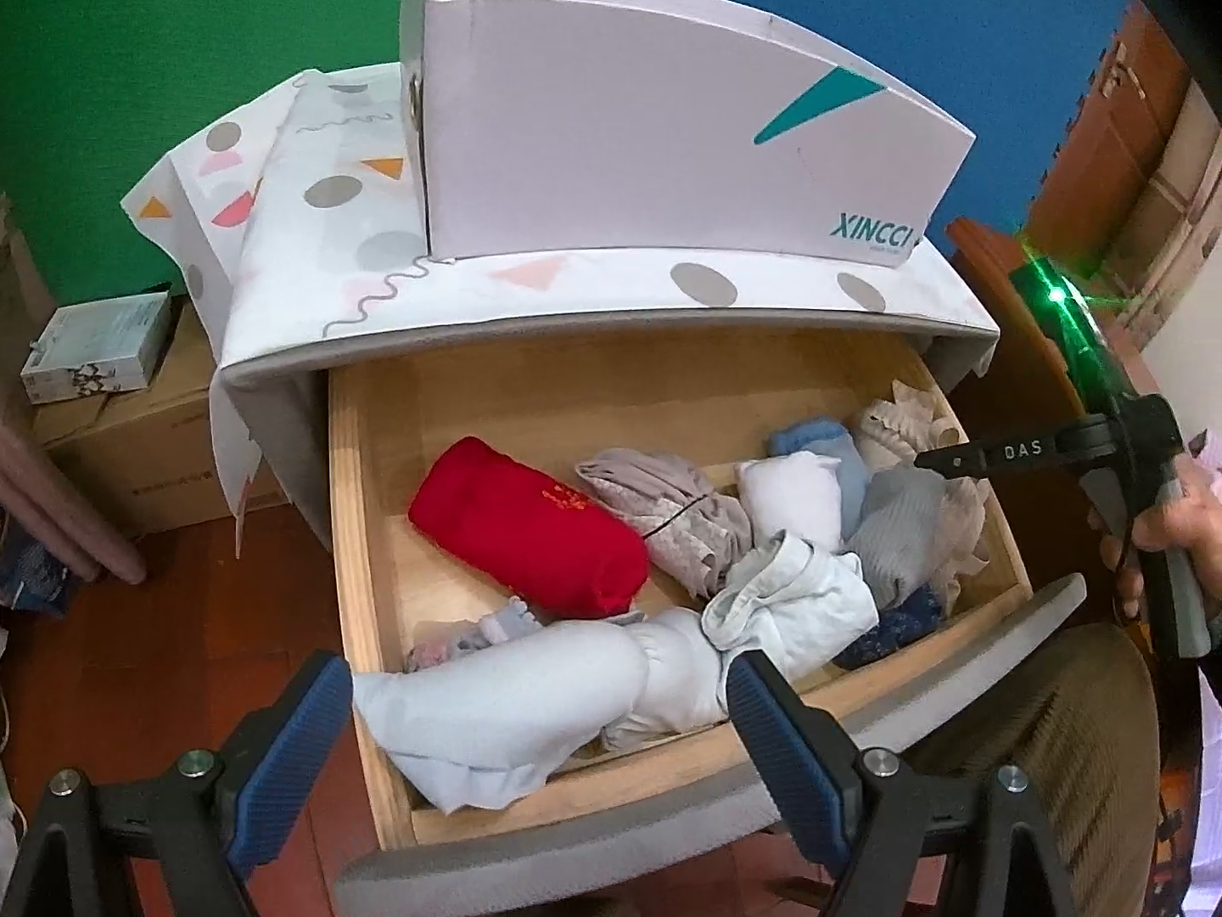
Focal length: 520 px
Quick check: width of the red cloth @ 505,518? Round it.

6cm

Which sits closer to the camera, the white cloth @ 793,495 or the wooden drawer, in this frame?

the white cloth

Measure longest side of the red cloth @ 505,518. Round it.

12cm

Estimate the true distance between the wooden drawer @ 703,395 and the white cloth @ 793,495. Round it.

12cm

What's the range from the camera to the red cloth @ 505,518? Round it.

26cm

